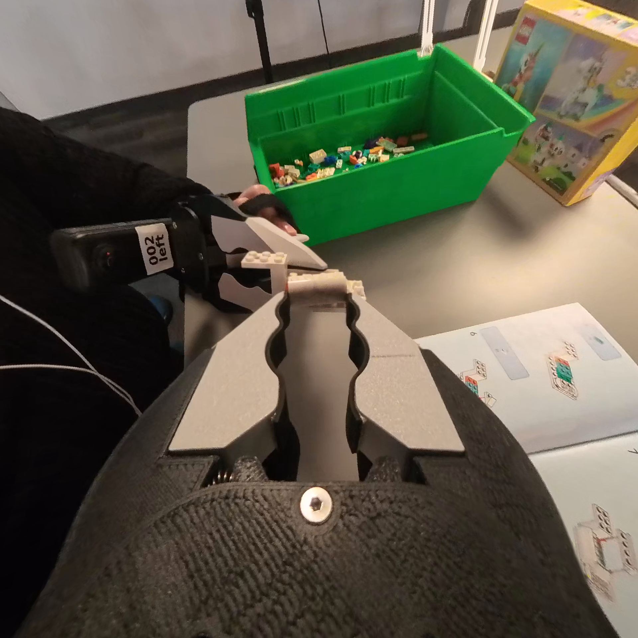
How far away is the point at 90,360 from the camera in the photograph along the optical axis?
253mm

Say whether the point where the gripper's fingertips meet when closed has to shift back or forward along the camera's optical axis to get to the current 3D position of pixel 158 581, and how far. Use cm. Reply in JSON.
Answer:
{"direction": "back", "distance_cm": 11.2}

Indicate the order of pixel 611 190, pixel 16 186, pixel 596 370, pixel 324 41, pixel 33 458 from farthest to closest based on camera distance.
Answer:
pixel 324 41 → pixel 611 190 → pixel 16 186 → pixel 596 370 → pixel 33 458

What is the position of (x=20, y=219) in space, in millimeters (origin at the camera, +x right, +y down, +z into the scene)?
(-278, -93, 250)

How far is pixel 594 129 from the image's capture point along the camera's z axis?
28.9 cm

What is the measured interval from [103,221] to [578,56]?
1.858 feet

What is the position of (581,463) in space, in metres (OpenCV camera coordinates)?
(0.214, 0.118, 0.218)

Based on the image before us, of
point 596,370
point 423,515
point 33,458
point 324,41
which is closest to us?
point 423,515

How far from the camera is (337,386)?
0.895 ft

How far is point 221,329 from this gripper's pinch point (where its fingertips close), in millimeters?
202

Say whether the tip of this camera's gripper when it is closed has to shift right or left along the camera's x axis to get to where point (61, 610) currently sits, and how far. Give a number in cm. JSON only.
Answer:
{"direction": "left", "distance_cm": 3.9}

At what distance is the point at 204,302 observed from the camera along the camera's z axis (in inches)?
13.32

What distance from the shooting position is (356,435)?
7.5cm

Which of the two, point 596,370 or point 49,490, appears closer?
point 49,490

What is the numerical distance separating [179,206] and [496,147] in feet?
1.07

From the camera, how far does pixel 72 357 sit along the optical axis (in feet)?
0.79

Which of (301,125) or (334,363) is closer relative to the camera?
(334,363)

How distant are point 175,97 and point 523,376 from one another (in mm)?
3047

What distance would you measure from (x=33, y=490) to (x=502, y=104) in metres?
0.57

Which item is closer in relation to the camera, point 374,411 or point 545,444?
point 374,411

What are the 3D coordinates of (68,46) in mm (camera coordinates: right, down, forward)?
(-1788, -1950, 1912)

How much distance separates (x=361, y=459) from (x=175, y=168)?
2159 mm

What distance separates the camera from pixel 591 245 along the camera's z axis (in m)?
0.32

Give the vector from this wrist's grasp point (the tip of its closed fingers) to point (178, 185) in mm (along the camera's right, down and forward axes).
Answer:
(-179, -158, 190)

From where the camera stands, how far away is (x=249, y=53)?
6.960ft

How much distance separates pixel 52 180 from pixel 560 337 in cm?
55.2

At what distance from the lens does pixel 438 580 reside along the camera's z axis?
0.04 metres
